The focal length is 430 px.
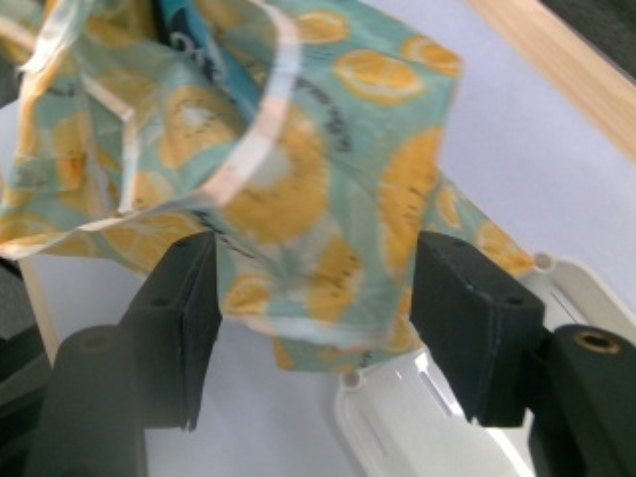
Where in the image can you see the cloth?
(324, 299)

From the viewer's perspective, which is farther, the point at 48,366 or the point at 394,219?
the point at 48,366

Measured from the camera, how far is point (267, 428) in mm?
329

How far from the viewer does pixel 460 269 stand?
0.280ft

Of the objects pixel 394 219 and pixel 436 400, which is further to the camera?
pixel 436 400

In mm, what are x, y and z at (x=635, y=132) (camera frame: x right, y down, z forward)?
(276, -93, 403)

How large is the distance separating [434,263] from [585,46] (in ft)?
1.513

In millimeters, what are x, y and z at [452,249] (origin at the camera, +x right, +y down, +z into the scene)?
(28, 2, 94)

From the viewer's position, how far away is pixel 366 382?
0.336 meters

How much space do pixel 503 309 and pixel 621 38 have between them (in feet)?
4.854

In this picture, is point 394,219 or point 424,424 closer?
point 394,219

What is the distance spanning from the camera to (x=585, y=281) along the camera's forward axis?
324 millimetres

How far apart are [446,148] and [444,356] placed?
340 mm

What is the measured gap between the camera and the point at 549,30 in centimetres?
44.5

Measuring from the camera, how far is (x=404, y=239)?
0.439 feet

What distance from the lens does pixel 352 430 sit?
325 millimetres

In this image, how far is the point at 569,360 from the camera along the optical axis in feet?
0.212

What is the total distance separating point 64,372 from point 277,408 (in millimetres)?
296
